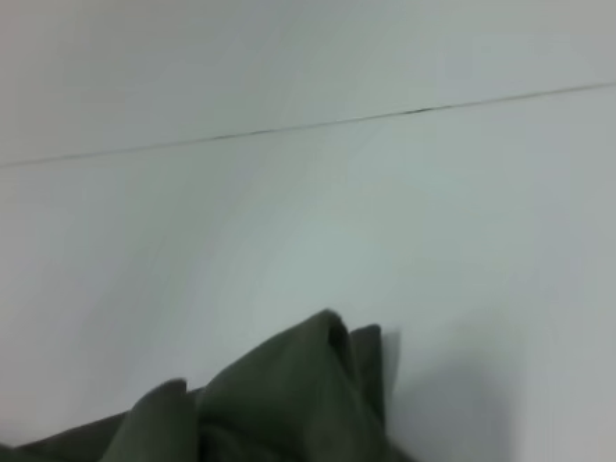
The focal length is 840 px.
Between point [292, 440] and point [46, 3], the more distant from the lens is point [46, 3].
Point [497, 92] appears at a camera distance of 18.0 in.
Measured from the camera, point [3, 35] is 35.4 in away.
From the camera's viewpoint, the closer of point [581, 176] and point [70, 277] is point [581, 176].
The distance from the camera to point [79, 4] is 33.7 in.
